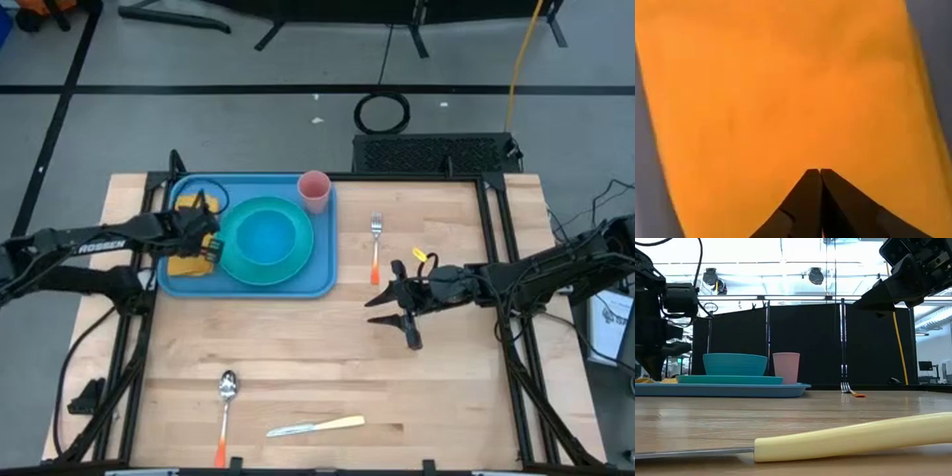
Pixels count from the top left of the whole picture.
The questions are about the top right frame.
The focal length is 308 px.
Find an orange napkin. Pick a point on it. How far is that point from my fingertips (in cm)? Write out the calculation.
Where the fingertips would meet: at (816, 179), depth ~ 11.0 cm
Orange napkin: at (766, 75), depth ~ 13.5 cm
Forward = object depth - fingertip depth = 13.5 - 11.0 = 2.5 cm
Right of the fingertips ~ -1.9 cm
Down from the fingertips ~ -4.1 cm
Total distance = sqrt(forward**2 + right**2 + down**2) = sqrt(2.5**2 + (-1.9)**2 + (-4.1)**2) = 5.2 cm
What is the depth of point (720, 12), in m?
0.139
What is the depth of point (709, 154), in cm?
13.5
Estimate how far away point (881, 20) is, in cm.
13.0
